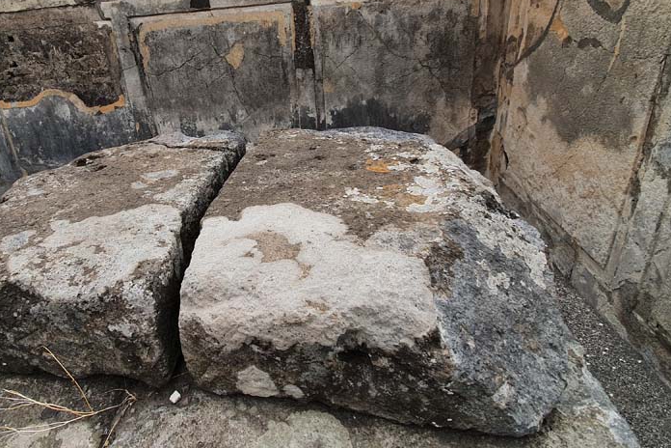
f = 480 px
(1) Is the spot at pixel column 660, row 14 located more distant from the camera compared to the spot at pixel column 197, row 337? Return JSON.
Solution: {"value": true}
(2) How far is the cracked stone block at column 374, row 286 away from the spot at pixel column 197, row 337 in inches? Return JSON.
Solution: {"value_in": 12.2}
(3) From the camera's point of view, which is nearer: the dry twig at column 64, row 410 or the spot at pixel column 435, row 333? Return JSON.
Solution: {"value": "spot at pixel column 435, row 333"}
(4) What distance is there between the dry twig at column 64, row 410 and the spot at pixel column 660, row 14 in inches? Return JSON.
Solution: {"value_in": 64.0}
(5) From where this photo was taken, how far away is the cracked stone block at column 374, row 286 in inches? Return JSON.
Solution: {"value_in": 30.5}
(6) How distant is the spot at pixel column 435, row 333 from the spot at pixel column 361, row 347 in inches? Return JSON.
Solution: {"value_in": 4.6}
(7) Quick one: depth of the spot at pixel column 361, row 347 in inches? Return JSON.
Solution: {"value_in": 29.8}
